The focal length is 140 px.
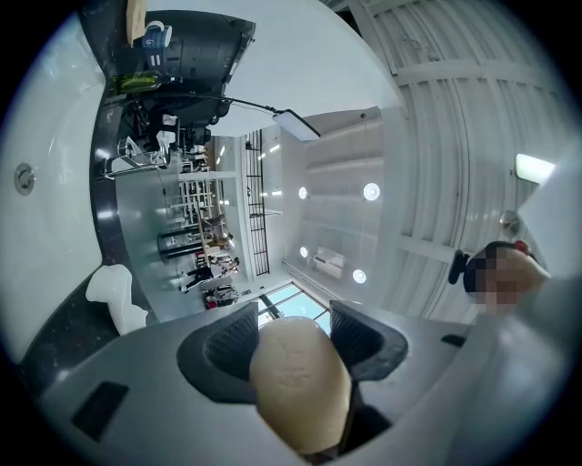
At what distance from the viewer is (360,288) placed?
16.184ft

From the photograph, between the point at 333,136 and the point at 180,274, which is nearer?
the point at 180,274

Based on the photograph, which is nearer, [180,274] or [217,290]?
[180,274]

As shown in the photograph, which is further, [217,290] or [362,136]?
[217,290]

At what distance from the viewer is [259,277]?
7.060 m

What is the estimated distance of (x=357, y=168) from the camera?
4.666 m

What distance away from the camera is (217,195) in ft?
19.292

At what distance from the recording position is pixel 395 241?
1339 millimetres

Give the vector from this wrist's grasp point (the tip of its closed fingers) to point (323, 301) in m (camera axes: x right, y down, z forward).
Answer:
(1.209, 2.784, 5.234)

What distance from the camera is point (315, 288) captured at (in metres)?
6.015

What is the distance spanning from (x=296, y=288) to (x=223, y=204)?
5.542m

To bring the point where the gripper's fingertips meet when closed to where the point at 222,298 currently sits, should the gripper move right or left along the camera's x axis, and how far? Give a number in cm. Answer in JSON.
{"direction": "left", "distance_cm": 303.8}

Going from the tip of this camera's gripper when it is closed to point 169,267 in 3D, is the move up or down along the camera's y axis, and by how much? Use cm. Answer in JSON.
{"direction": "down", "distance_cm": 57.5}

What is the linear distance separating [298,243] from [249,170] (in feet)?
14.573

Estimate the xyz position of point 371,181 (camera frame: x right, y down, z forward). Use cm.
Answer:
(277.2, -188.5, 438.0)

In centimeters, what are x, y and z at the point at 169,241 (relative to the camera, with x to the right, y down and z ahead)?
(-251.7, 15.5, 221.6)

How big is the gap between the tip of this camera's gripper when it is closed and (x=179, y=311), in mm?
3047

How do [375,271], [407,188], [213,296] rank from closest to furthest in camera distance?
[407,188] → [375,271] → [213,296]

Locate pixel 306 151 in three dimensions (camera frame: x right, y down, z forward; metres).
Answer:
(0.622, -4.040, 6.116)

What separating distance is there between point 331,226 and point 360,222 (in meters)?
1.409

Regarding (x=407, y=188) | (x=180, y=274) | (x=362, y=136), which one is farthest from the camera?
(x=362, y=136)

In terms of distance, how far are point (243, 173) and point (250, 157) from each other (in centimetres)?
88.0

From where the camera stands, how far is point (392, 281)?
150.2 centimetres

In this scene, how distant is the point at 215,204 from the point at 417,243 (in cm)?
717.1

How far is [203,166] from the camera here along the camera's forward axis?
17.794 ft

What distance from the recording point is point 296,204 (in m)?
6.742

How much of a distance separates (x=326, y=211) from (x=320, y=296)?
3779 mm
